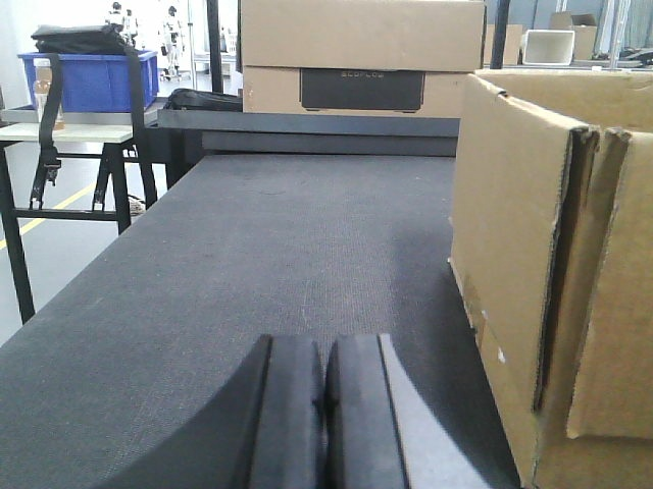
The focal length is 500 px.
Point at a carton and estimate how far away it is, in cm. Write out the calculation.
Position in the image: (318, 56)
Edge pixels: (243, 59), (481, 59)
Apparent span = 481 − 243 = 238 px
Real span ≈ 44.1 cm
Distance from the camera = focal length × real span / apparent span = 500 × 44.1 / 238 = 92.6 cm
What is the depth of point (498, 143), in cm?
32.9
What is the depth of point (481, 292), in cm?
38.7
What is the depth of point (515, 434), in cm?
29.5
